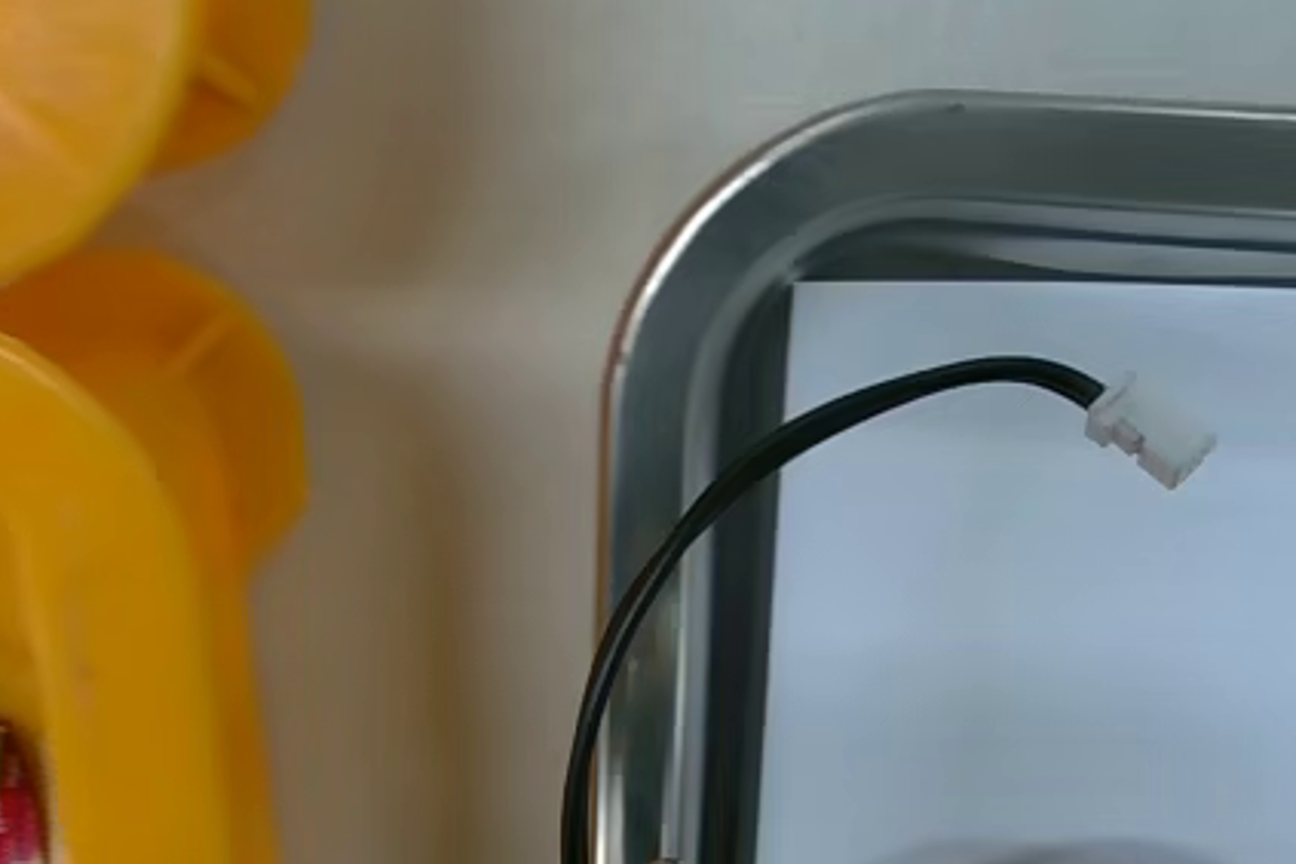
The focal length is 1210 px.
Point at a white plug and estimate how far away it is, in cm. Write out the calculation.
Position in the image: (1156, 418)
Edge pixels: (1099, 398), (1195, 465)
Apparent size = sqrt((1195 - 1099)**2 + (465 - 398)**2) = 117 px
Physical size ~ 1.8 cm
Distance = focal length * physical size / apparent size = 1210 * 1.8 / 117 = 18.6 cm
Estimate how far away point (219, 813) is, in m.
0.120
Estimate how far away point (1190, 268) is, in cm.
16.8
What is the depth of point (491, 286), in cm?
17.0
